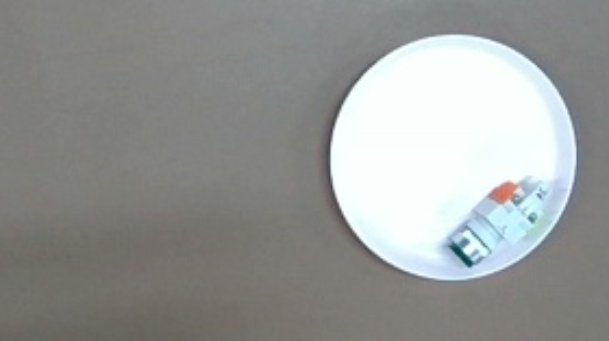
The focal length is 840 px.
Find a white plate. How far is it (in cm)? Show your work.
Position in the image: (451, 118)
Edges: (331, 157), (575, 157)
Span in pixels = 575 - 331 = 244 px
Physical span ≈ 18.4 cm
Depth = focal length × physical span / span in pixels = 840 × 18.4 / 244 = 63.3 cm
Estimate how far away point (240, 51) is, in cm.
64.4
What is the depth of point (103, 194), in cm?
65.1
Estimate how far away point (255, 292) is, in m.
0.654
